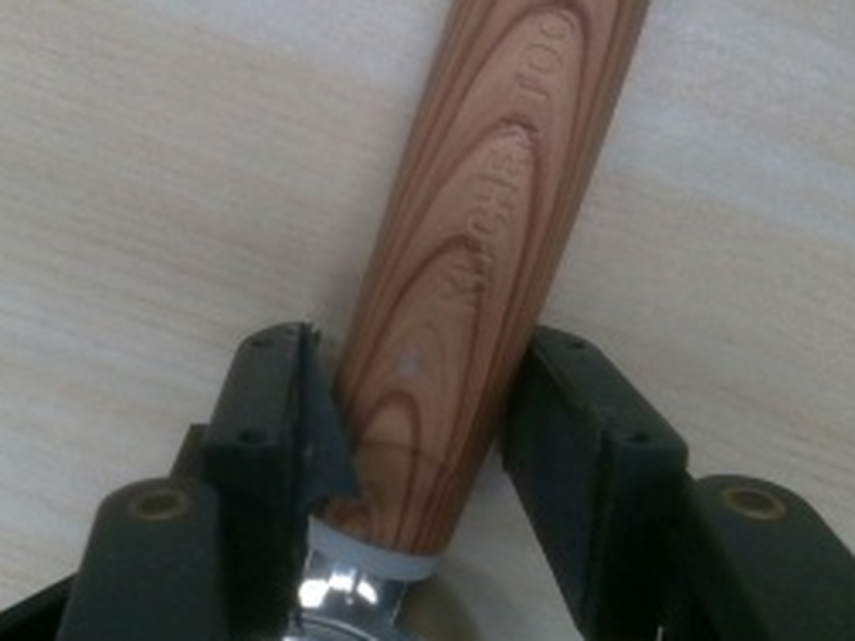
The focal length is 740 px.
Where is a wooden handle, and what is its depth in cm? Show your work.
Position in the image: (551, 5)
Edge pixels: (394, 193), (562, 249)
Apparent size = sqrt((562 - 394)^2 + (249 - 193)^2) = 177 px
Physical size ≈ 2.0 cm
Distance = focal length * physical size / apparent size = 740 * 2.0 / 177 = 8.4 cm
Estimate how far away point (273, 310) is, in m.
0.116
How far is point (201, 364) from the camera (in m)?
0.119
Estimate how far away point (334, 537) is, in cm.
9.2
